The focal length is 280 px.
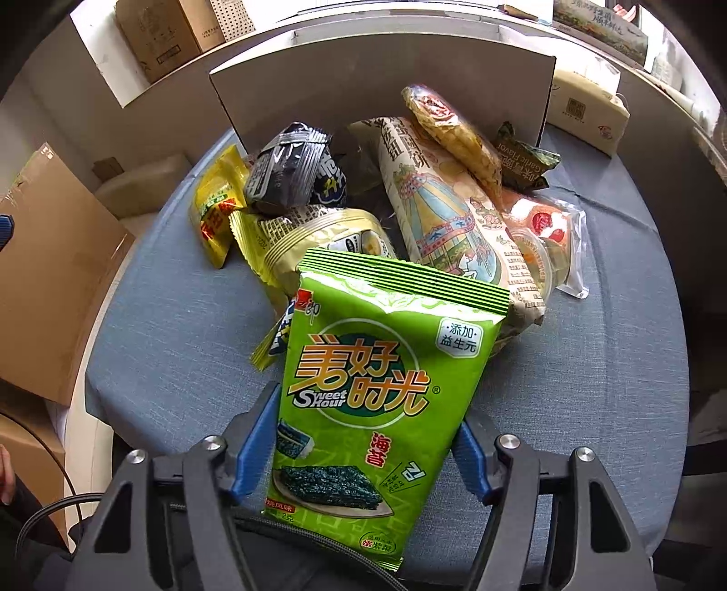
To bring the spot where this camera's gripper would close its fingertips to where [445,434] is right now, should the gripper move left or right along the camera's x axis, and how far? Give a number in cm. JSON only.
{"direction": "right", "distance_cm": 3.0}

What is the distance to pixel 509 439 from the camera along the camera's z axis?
0.244 feet

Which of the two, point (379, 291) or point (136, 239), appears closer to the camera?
point (379, 291)

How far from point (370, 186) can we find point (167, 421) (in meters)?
0.23

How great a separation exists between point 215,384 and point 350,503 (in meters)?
0.12

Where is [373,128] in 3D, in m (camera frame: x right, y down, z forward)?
(0.010, -0.122, 0.154)

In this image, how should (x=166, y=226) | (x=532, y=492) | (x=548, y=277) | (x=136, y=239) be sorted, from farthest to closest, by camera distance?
(x=136, y=239) > (x=166, y=226) > (x=548, y=277) > (x=532, y=492)

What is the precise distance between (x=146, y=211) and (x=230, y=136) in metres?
0.72

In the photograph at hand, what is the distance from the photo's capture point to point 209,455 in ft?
0.22

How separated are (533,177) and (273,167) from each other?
190 mm

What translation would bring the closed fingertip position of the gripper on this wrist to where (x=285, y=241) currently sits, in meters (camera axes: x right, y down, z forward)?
(-0.037, -0.072, 0.001)

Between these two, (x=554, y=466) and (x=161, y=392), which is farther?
(x=161, y=392)

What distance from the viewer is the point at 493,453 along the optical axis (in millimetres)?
72

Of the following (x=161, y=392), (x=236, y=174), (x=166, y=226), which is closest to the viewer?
(x=161, y=392)

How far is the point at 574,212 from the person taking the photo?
0.16 metres

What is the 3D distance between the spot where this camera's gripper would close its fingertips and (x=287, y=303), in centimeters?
5.6

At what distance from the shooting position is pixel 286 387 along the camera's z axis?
4.06 inches

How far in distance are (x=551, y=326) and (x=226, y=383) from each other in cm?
21.0

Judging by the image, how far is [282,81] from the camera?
166 millimetres

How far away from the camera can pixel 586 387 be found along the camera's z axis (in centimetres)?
12.4

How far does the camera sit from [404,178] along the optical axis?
5.34 inches

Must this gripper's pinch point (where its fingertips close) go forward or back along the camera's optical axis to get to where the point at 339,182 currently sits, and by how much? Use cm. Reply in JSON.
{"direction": "forward", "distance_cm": 3.1}

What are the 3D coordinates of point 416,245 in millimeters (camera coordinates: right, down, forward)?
(29, -34, 132)

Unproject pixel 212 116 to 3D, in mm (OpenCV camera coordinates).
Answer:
(-353, -479, 481)

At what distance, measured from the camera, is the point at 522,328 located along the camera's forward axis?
0.12 meters

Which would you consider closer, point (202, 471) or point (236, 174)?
point (202, 471)

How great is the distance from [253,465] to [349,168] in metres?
0.20
